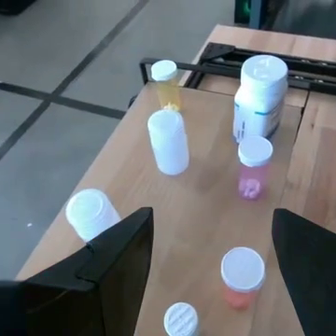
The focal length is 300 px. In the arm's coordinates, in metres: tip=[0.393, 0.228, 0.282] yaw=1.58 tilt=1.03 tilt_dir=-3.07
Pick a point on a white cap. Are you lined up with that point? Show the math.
White cap: at (243, 278)
Spot straight below the gripper: (226, 318)
Error right in the image ≈ 0.011 m
Error up in the image ≈ 0.009 m
Image right, in the arm's axes = (cos(yaw), sin(yaw)) = (cos(1.58), sin(1.58)) = (-0.009, 1.000)
Image up, in the arm's axes = (-sin(yaw), cos(yaw)) = (-1.000, -0.009)
Move = error right * image right + error up * image up = 0.011 * (-0.009, 1.000) + 0.009 * (-1.000, -0.009) = (-0.009, 0.011) m
New position = tip + move = (0.393, 0.228) + (-0.009, 0.011) = (0.384, 0.239) m
Distance to move = sqrt((-0.009)^2 + 0.011^2) = 0.014 m
Lined up (within 0.02 m)? 0.014 < 0.02, so yes
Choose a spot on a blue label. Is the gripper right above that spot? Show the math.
Blue label: at (256, 123)
Spot straight below the gripper: (226, 318)
Error right in the image ≈ 0.039 m
Error up in the image ≈ 0.156 m
Image right, in the arm's axes = (cos(yaw), sin(yaw)) = (cos(1.58), sin(1.58)) = (-0.009, 1.000)
Image up, in the arm's axes = (-sin(yaw), cos(yaw)) = (-1.000, -0.009)
Move = error right * image right + error up * image up = 0.039 * (-0.009, 1.000) + 0.156 * (-1.000, -0.009) = (-0.156, 0.038) m
New position = tip + move = (0.393, 0.228) + (-0.156, 0.038) = (0.237, 0.266) m
Distance to move = sqrt((-0.156)^2 + 0.038^2) = 0.161 m
Lined up (within 0.02 m)? 0.161 >= 0.02, so no
